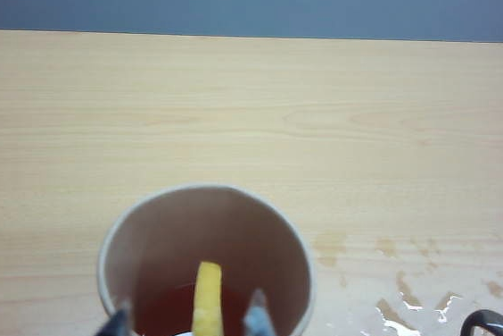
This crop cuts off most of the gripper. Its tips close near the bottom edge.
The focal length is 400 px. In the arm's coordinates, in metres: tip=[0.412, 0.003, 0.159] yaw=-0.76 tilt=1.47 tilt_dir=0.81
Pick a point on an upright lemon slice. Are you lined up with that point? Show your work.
Upright lemon slice: at (207, 319)
Spot straight below the gripper: (185, 327)
Offset right in the image ≈ 0.006 m
Offset up in the image ≈ 0.001 m
Image right, in the arm's axes = (cos(yaw), sin(yaw)) = (cos(-0.76), sin(-0.76)) = (0.725, -0.689)
Image up, in the arm's axes = (-sin(yaw), cos(yaw)) = (0.689, 0.725)
Move = offset right * image right + offset up * image up = 0.006 * (0.725, -0.689) + 0.001 * (0.689, 0.725) = (0.005, -0.003) m
Goal = tip + move = (0.412, 0.003) + (0.005, -0.003) = (0.417, 0.000) m
Length of the move = sqrt(0.005^2 + (-0.003)^2) = 0.006 m
Lined up (within 0.02 m)? 0.006 < 0.02, so yes
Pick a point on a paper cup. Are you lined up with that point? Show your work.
Paper cup: at (204, 218)
Spot straight below the gripper: (185, 327)
Offset right in the image ≈ 0.000 m
Offset up in the image ≈ 0.074 m
Image right, in the arm's axes = (cos(yaw), sin(yaw)) = (cos(-0.76), sin(-0.76)) = (0.725, -0.689)
Image up, in the arm's axes = (-sin(yaw), cos(yaw)) = (0.689, 0.725)
Move = offset right * image right + offset up * image up = 0.000 * (0.725, -0.689) + 0.074 * (0.689, 0.725) = (0.051, 0.054) m
Goal = tip + move = (0.412, 0.003) + (0.051, 0.054) = (0.463, 0.057) m
Length of the move = sqrt(0.051^2 + 0.054^2) = 0.074 m
Lined up (within 0.02 m)? 0.074 >= 0.02, so no
